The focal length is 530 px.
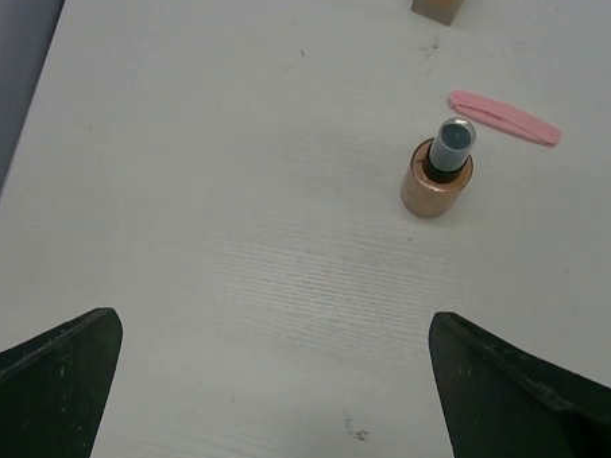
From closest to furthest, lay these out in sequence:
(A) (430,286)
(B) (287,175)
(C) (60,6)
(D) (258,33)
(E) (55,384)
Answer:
1. (E) (55,384)
2. (A) (430,286)
3. (B) (287,175)
4. (D) (258,33)
5. (C) (60,6)

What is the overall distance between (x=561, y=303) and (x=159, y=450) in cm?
27.3

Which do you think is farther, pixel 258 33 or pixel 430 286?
pixel 258 33

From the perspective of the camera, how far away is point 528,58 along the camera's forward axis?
380 millimetres

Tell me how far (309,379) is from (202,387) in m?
0.069

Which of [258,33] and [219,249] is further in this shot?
[258,33]

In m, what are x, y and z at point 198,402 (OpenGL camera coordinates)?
(-0.069, -0.112, -0.332)

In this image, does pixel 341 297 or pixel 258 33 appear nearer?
pixel 341 297

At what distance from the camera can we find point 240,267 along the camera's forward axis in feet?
1.158

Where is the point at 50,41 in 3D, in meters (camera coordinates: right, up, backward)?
(-0.212, 0.157, -0.441)

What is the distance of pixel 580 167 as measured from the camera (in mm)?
358

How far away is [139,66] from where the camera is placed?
0.396m

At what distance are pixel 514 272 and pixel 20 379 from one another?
1.023 feet

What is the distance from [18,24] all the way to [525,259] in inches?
16.33

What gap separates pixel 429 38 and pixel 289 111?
11.4 cm

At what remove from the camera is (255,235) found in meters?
0.358

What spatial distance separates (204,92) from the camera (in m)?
0.388

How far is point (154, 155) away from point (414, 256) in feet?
0.641

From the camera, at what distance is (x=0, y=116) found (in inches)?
16.05

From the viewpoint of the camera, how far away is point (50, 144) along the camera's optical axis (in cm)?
38.4

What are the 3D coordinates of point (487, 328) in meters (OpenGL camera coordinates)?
(0.116, -0.063, -0.335)

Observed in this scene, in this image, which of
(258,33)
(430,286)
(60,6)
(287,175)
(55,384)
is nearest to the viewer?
(55,384)

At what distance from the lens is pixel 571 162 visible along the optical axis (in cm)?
35.9
